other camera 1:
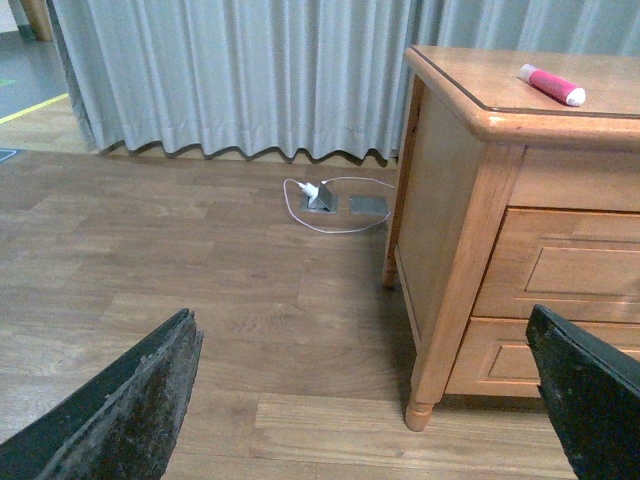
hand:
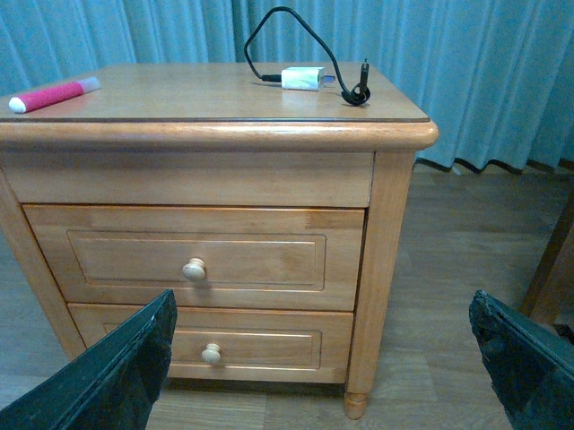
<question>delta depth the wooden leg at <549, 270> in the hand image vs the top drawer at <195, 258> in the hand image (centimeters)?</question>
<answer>20.0 centimetres more distance.</answer>
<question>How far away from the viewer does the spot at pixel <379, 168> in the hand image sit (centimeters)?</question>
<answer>The camera is 33.9 centimetres from the spot at pixel <379, 168> in the hand image.</answer>
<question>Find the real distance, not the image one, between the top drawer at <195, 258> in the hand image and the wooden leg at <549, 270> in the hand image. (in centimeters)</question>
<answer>About 58.9 centimetres apart.</answer>
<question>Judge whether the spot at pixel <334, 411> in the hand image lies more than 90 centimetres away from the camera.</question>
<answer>no</answer>
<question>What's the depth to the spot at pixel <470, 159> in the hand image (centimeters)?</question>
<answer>Approximately 139.3 centimetres.</answer>
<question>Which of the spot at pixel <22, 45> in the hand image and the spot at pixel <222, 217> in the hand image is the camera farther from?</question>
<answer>The spot at pixel <22, 45> in the hand image is deeper.</answer>
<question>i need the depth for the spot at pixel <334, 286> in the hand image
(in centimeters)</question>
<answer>41.9 centimetres.</answer>
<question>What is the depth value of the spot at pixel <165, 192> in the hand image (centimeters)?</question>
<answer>About 36.5 centimetres.</answer>
